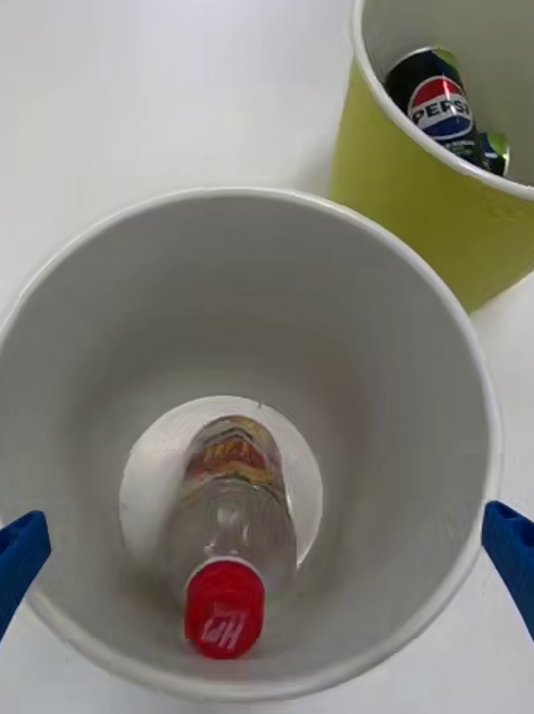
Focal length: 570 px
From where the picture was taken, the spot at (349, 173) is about 38.4 cm away.
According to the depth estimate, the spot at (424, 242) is 35.7 cm from the camera.
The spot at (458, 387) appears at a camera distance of 25.5 cm.
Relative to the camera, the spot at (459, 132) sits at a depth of 39.1 cm.
